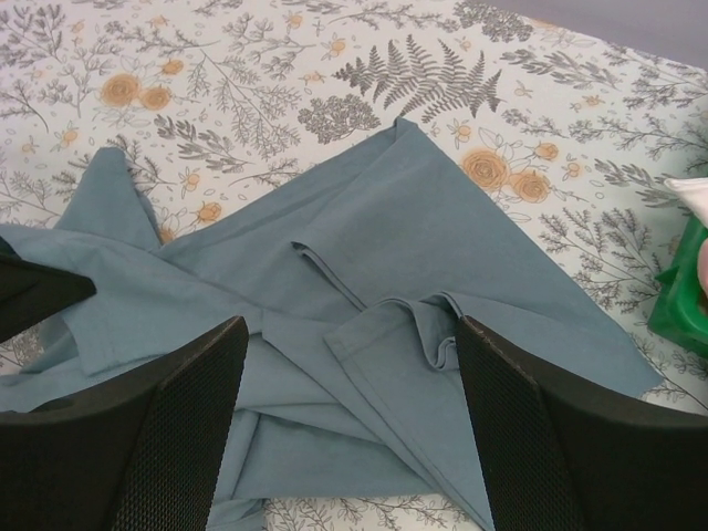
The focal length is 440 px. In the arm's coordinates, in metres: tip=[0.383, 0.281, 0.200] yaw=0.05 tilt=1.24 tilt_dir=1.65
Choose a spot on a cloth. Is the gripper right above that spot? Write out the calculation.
Cloth: at (352, 268)
Going straight down, the gripper lands at: (369, 382)
Offset right in the picture ≈ -0.014 m
Offset up in the picture ≈ 0.090 m
Picture right, in the arm's axes = (cos(yaw), sin(yaw)) = (cos(0.05), sin(0.05)) = (0.999, 0.050)
Picture up, in the arm's axes = (-sin(yaw), cos(yaw)) = (-0.050, 0.999)
Move = offset right * picture right + offset up * picture up = -0.014 * (0.999, 0.050) + 0.090 * (-0.050, 0.999) = (-0.018, 0.089) m
Goal = tip + move = (0.383, 0.281) + (-0.018, 0.089) = (0.365, 0.370) m
Distance to move = sqrt((-0.018)^2 + 0.089^2) = 0.091 m
Lined up (within 0.02 m)? 0.091 >= 0.02, so no
